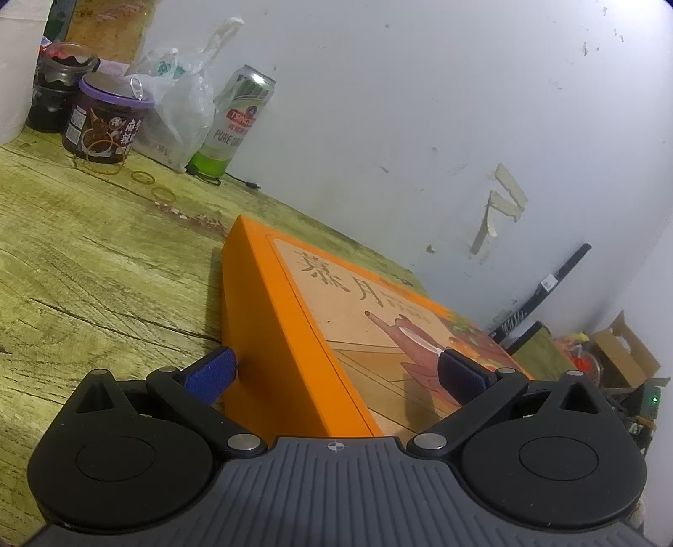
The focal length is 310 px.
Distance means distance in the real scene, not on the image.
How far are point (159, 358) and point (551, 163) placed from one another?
85.8 cm

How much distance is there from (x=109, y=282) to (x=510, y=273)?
92.5 cm

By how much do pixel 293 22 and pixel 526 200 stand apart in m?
0.652

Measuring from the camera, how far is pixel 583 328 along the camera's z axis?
1.295 m

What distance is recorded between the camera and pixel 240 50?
0.351m

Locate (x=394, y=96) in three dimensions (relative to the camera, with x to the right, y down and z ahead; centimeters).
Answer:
(9.3, -29.6, 45.5)

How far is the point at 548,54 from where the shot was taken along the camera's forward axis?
0.441 m

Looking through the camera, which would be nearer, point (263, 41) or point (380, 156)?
point (263, 41)

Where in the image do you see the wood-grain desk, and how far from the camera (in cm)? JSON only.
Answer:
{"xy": [84, 269], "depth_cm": 16.3}

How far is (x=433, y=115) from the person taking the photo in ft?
1.612

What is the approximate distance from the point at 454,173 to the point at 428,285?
28.3cm

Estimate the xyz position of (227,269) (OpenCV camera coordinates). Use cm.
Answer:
(-8.5, -0.5, 23.4)

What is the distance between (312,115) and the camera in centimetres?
44.6

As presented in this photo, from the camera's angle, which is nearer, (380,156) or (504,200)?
(380,156)

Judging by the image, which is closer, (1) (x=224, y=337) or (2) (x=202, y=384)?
(2) (x=202, y=384)

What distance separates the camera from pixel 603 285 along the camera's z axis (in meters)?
1.130

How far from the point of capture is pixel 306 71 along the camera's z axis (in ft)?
1.308

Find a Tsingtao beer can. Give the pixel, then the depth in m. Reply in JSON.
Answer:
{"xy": [236, 122], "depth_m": 0.365}

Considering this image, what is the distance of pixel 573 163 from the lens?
641 mm
